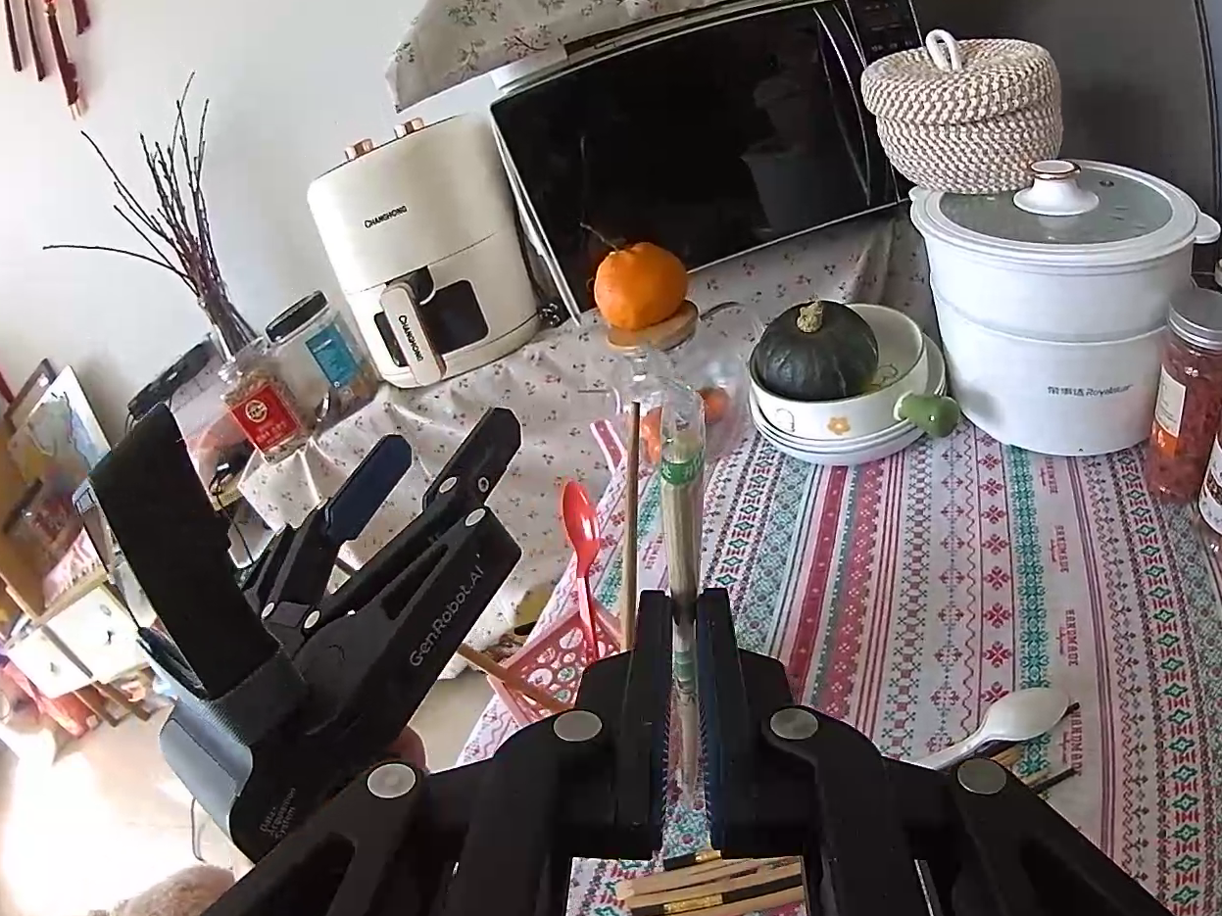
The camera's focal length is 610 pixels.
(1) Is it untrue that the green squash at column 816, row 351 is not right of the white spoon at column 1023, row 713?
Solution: no
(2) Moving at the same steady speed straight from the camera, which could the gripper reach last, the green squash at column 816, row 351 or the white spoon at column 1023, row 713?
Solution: the green squash
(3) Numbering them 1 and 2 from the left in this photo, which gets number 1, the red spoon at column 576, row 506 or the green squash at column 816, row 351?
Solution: the red spoon
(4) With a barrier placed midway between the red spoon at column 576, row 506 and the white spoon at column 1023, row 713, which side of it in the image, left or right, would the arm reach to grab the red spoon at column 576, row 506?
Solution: left
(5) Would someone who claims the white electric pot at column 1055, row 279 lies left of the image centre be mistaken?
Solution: yes
